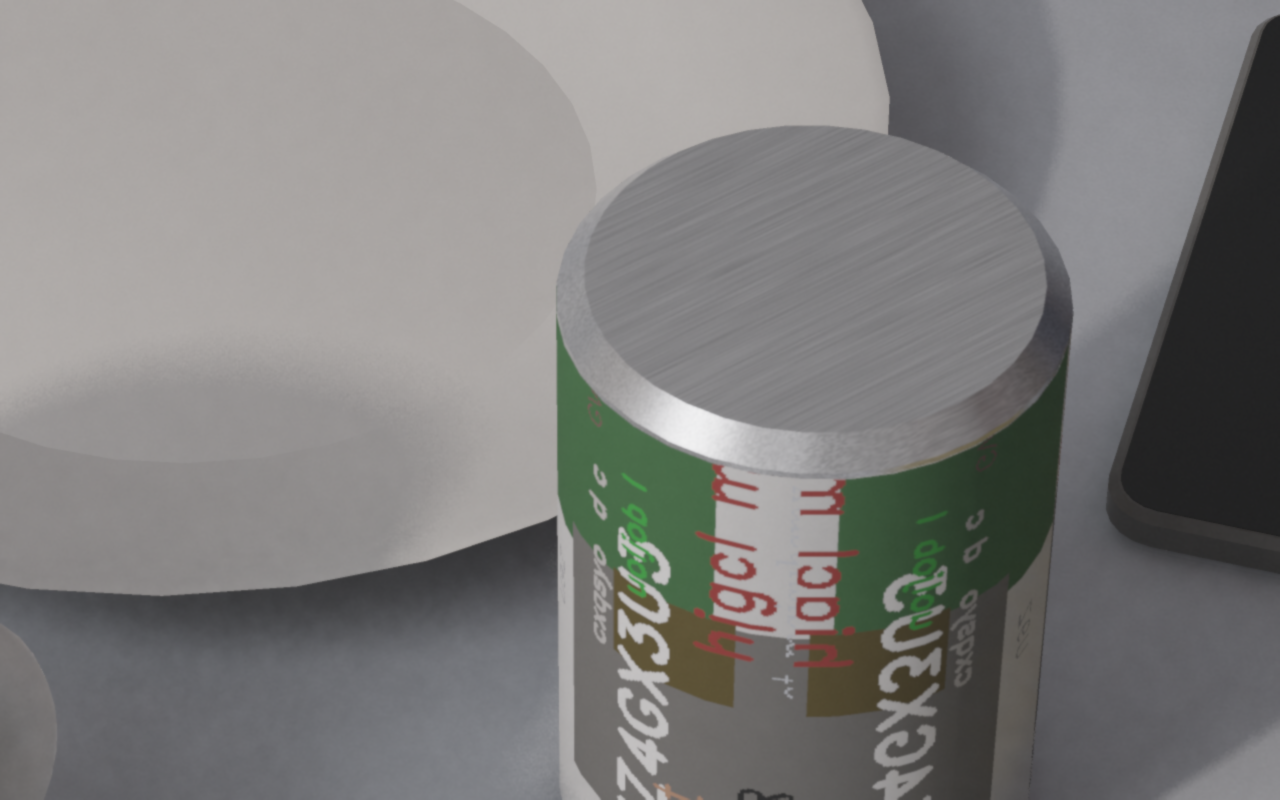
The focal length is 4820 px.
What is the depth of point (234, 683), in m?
0.779
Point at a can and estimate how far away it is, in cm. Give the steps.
Position in the image: (806, 475)
Edges: (557, 462), (1059, 462)
Apparent size = 1059 - 557 = 502 px
Real size ≈ 7.2 cm
Depth = focal length * real size / apparent size = 4820 * 7.2 / 502 = 69.1 cm
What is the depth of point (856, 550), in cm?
67.4
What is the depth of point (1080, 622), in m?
0.790
